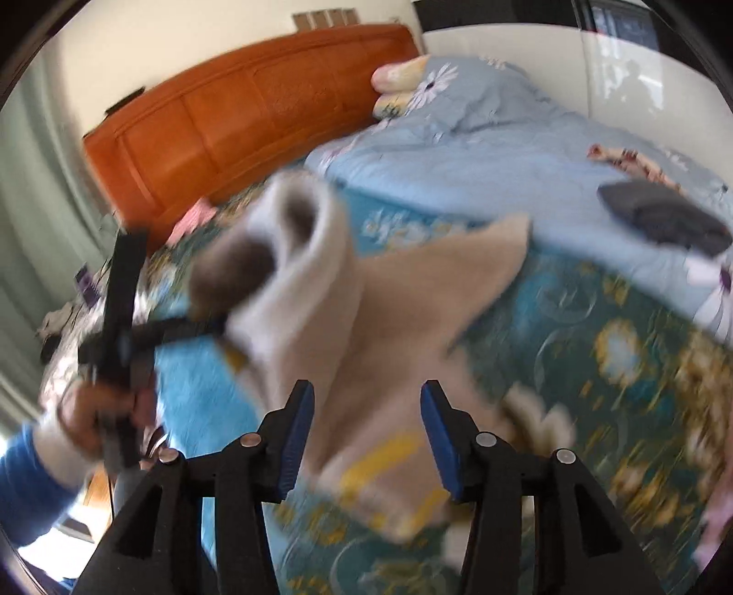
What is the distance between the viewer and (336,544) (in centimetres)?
17.9

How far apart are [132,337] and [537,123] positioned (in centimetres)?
116.9

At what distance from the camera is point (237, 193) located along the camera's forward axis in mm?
935

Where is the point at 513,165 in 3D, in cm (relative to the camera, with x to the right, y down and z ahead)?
(29.9, -30.1, 45.0)

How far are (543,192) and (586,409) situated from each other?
0.36 metres

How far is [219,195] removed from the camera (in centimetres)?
90.9

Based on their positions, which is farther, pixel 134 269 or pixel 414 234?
pixel 414 234

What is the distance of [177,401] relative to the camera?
13.04 inches

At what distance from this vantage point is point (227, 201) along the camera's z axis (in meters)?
0.91

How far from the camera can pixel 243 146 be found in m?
0.87

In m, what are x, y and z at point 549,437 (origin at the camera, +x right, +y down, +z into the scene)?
(0.151, 0.101, 0.177)

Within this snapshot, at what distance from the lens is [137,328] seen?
0.459 feet

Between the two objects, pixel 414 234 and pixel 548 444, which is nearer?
pixel 548 444

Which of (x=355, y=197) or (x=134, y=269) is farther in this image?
(x=355, y=197)

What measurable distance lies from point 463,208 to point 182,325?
1.454 ft

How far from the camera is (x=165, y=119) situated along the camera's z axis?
62.2 centimetres

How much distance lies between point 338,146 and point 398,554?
2.980ft
